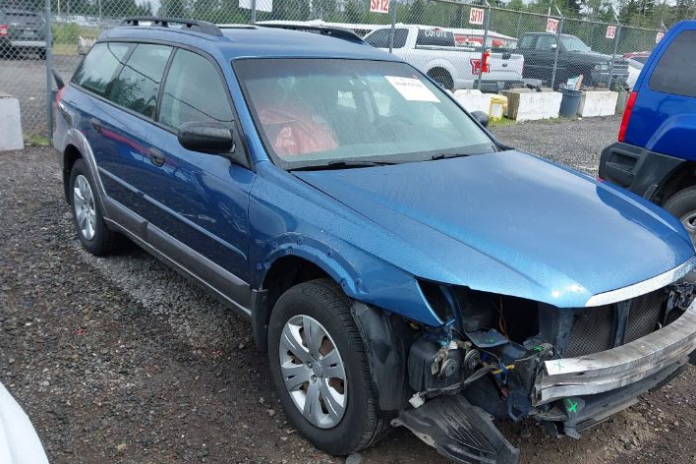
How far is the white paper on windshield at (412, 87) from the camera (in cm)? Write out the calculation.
Opposite edges: (385, 77), (439, 102)
Real size ≈ 37.7 cm
Apparent size = √((439 - 385)² + (102 - 77)²) = 60 px
Focal length ≈ 640 px
Distance = focal length · real size / apparent size = 640 · 37.7 / 60 = 402.1 cm
